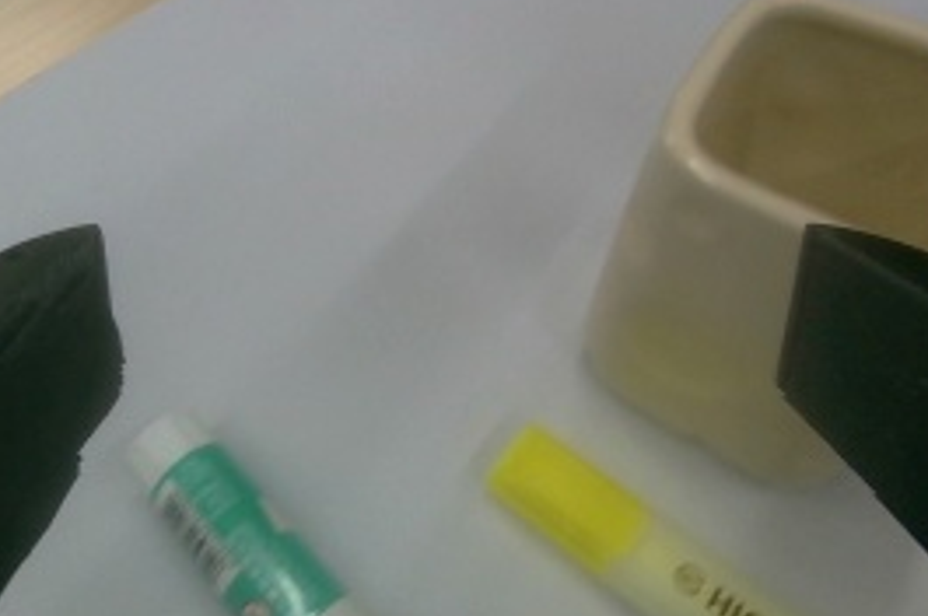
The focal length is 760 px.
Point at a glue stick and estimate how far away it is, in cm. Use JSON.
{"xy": [274, 586], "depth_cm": 18.9}
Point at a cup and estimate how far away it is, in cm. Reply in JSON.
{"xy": [852, 120], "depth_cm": 21.1}
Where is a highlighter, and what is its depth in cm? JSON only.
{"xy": [646, 561], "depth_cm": 20.0}
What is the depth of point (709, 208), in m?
0.16
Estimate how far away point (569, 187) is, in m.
0.30
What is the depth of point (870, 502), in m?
0.22
